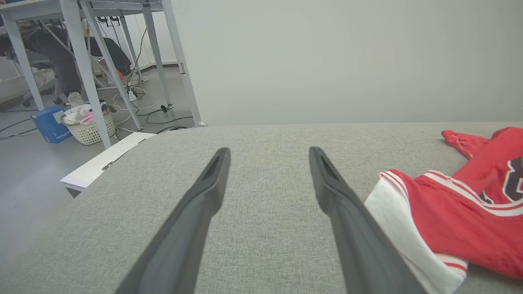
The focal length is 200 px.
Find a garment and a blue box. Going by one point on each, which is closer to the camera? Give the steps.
Garment: pixel (463, 206), depth ~ 18.6 cm
Blue box: pixel (55, 132), depth ~ 118.3 cm
Comparison: 18.6 < 118.3
Answer: garment
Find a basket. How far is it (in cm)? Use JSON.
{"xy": [86, 132], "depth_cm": 109.7}
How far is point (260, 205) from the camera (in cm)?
24.3
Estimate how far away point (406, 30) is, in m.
0.484
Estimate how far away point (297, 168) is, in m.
0.293
